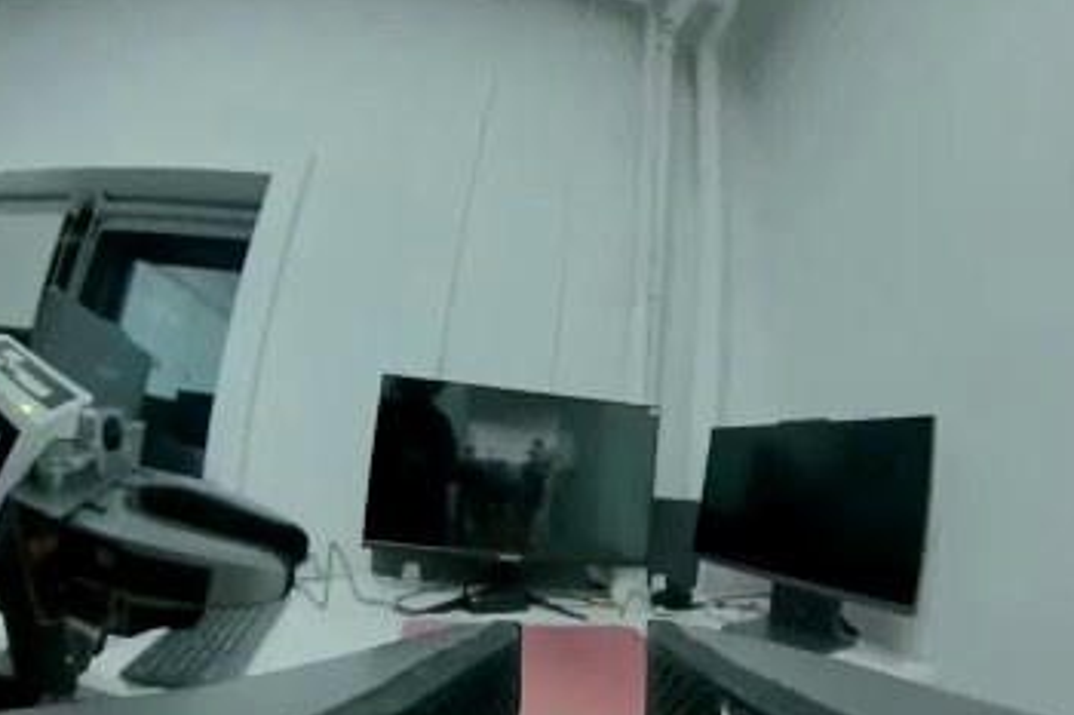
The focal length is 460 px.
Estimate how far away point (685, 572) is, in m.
1.131
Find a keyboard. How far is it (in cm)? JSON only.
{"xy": [213, 652], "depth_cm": 51.2}
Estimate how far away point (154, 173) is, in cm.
107.3
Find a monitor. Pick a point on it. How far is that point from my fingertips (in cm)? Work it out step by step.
Where the fingertips would meet: at (536, 617), depth ≈ 10.7 cm
Monitor: at (483, 474), depth ≈ 96.6 cm
Forward = object depth − fingertip depth = 96.6 − 10.7 = 85.9 cm
Right of the fingertips ≈ -16.6 cm
Down from the fingertips ≈ 10.7 cm
Straight-line distance = √(forward² + right² + down²) = √(85.9² + (-16.6)² + 10.7²) = 88.1 cm
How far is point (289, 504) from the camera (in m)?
1.062
